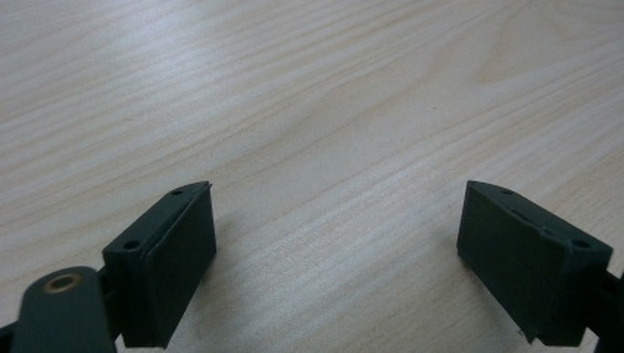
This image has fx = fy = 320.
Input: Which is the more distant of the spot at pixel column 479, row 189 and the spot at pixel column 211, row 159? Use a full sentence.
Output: Of the spot at pixel column 479, row 189 and the spot at pixel column 211, row 159, the more remote from the camera is the spot at pixel column 211, row 159.
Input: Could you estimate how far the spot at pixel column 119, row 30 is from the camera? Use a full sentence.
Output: The z-distance from the camera to the spot at pixel column 119, row 30 is 15.4 cm.
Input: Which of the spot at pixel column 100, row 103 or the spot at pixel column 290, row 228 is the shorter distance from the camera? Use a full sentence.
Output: Between the spot at pixel column 290, row 228 and the spot at pixel column 100, row 103, the nearer to the camera turns out to be the spot at pixel column 290, row 228.
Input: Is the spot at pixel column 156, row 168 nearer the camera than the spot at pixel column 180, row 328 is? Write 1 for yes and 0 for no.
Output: 0
